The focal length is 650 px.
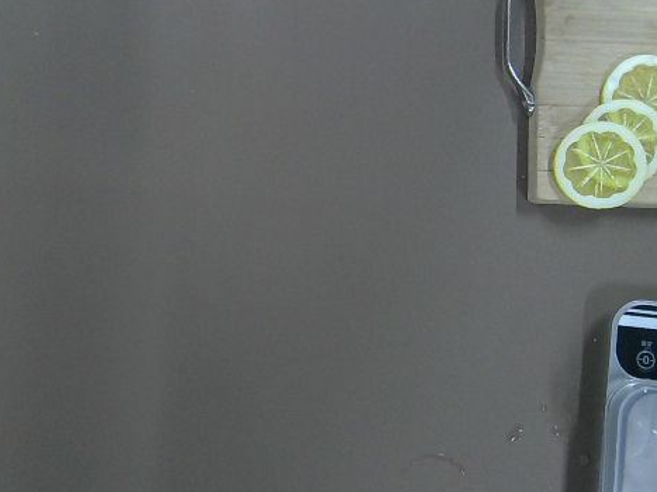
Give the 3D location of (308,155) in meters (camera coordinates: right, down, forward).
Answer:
(-0.014, -0.063, 0.454)

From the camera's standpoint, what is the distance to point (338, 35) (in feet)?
1.508

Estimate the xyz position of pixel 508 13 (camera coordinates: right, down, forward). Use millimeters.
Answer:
(125, -162, 462)

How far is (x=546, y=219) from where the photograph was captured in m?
0.458

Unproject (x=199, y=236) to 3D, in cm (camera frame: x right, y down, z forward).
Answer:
(-8.9, -0.6, 44.7)

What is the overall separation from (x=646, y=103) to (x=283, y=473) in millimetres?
346

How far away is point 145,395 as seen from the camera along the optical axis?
438 mm

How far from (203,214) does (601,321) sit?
28.2cm

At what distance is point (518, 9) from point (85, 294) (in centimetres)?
35.9

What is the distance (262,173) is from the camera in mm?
452

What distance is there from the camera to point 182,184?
44.8 centimetres

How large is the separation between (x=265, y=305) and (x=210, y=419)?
85 millimetres

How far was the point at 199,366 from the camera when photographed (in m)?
0.441

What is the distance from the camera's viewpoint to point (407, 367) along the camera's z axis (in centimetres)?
44.8

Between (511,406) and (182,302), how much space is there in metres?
0.234

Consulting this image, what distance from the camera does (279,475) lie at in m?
0.440

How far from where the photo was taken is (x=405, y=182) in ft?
1.495

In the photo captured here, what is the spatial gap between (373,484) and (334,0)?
335 millimetres
